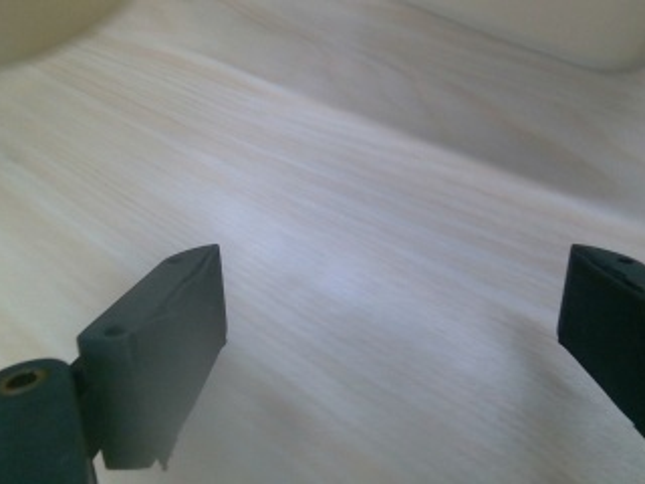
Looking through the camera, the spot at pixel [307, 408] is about 12 centimeters away.
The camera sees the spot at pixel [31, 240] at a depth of 16 centimeters.
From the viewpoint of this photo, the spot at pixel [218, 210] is 16 centimeters away.
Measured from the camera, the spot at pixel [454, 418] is 11 centimeters away.
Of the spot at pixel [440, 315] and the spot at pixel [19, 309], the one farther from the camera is the spot at pixel [19, 309].
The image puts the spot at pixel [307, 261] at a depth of 14 centimeters.
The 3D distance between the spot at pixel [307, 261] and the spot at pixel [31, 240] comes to 10 centimeters.
